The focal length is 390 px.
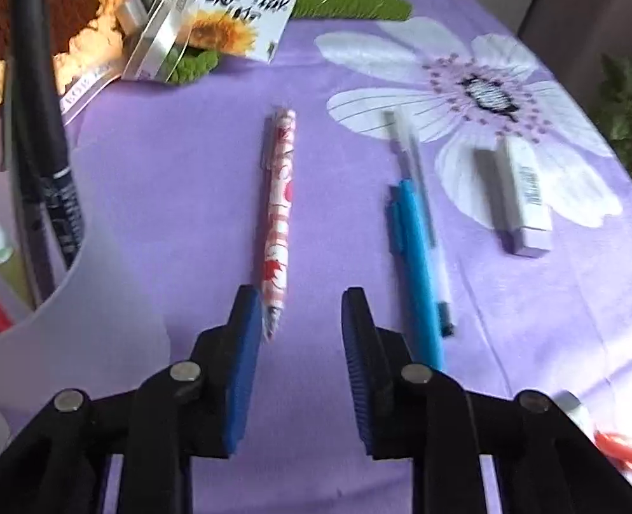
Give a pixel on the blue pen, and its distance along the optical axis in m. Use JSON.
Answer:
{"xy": [413, 255], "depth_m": 0.177}

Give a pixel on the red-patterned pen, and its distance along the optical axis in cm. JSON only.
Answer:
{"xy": [277, 219], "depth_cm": 17.6}

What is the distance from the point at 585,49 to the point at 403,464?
0.837 meters

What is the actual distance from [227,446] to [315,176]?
0.154 m

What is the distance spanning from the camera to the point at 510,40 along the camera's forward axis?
0.316 metres

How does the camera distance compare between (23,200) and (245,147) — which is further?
(245,147)

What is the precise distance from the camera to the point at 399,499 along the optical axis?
131mm

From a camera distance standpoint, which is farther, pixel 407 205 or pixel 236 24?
pixel 236 24

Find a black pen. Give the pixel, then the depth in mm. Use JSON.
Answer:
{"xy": [40, 141], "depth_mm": 70}

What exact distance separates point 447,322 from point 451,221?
0.061 meters

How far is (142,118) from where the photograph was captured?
20.5 cm

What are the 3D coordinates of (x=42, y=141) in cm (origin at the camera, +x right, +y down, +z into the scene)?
(-6.3, -2.4, 7.0)

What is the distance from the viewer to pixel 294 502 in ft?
0.415

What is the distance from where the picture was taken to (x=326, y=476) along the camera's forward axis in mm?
133

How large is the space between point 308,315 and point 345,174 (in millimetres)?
81

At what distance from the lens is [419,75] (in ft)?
0.847

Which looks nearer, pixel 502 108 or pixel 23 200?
pixel 23 200

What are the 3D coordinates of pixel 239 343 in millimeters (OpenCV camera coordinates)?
(-19, 22, 93)

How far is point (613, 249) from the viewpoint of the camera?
20.4cm

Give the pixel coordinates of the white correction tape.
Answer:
(576, 413)

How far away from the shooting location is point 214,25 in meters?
0.218

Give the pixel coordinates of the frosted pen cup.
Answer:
[6,344]
